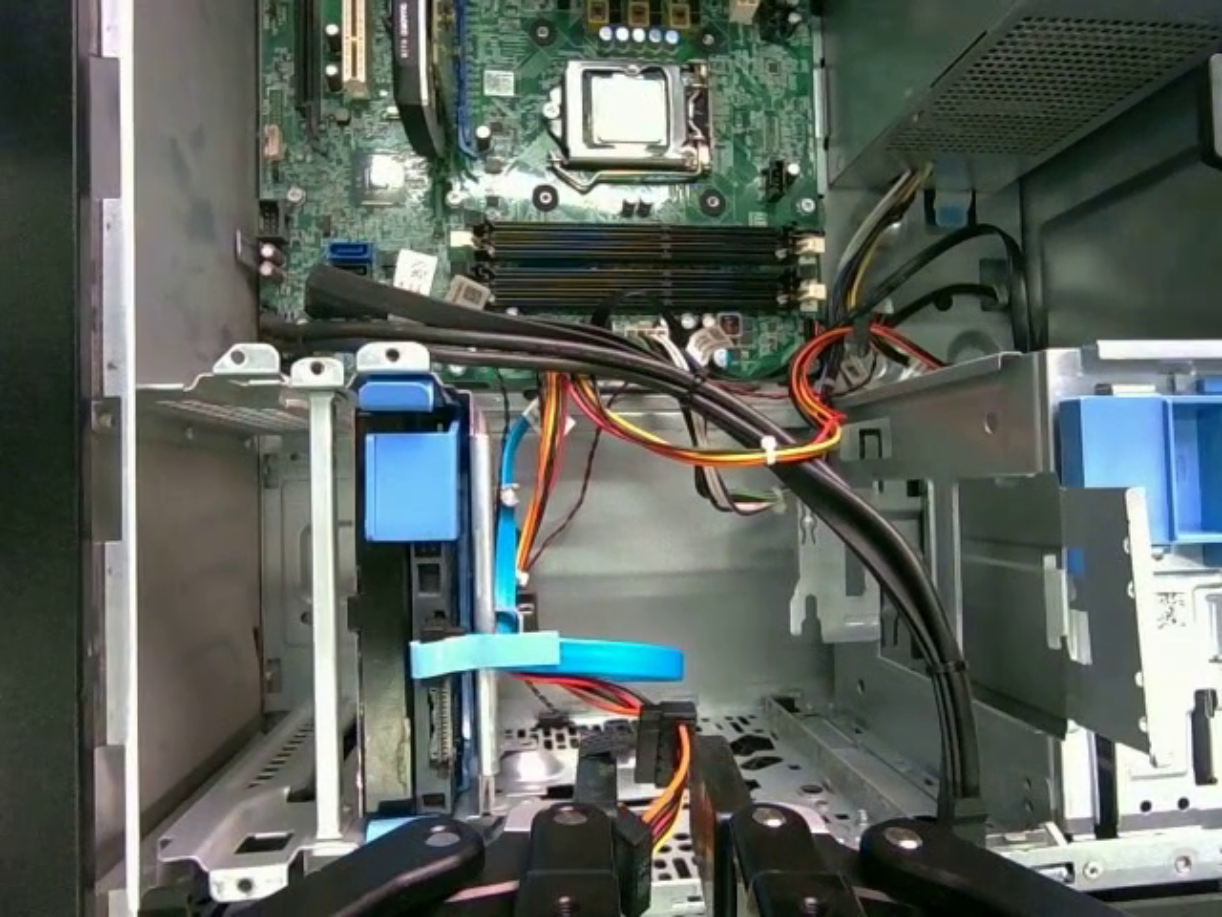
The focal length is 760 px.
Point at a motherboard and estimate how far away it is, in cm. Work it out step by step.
Location: (579, 161)
Edge pixels: (262, 189), (818, 189)
Size in the image = 818 - 262 = 556 px
Actual size ≈ 24.6 cm
Depth = focal length · actual size / size in the image = 760 · 24.6 / 556 = 33.6 cm
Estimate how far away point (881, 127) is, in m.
0.307
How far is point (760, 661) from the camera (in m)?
0.355
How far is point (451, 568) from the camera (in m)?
0.190
